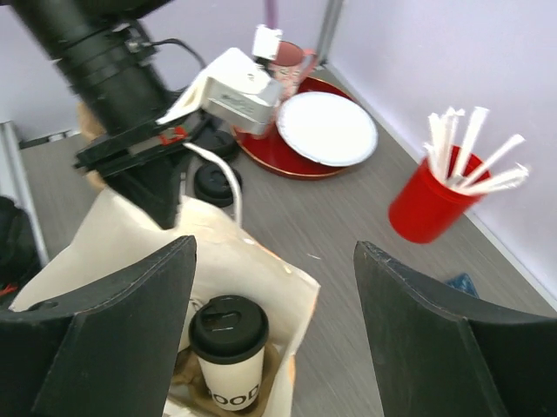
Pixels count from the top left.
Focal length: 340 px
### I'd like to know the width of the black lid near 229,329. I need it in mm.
My estimate is 82 mm.

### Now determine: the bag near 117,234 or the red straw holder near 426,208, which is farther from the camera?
It's the red straw holder.

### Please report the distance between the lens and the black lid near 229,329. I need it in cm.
It's about 34.6 cm away.

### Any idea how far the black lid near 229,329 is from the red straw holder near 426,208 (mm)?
Approximately 375 mm.

